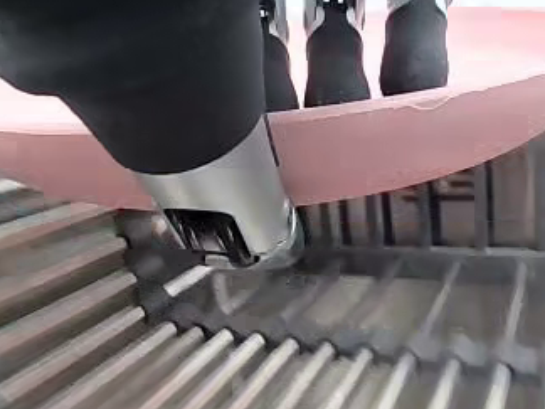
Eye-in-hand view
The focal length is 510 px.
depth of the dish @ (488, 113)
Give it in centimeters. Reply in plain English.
Seen from the camera, the dish @ (488, 113) lies at a depth of 9.9 centimeters.

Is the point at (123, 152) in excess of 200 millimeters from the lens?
No.

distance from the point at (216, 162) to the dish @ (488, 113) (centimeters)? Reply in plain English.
The direct distance between the point at (216, 162) and the dish @ (488, 113) works out to 5.6 centimeters.

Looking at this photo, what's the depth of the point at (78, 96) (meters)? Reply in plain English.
The estimated depth of the point at (78, 96) from the camera is 0.063 meters.

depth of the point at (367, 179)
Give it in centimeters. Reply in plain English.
The point at (367, 179) has a depth from the camera of 9.2 centimeters.

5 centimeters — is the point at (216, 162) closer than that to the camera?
No.

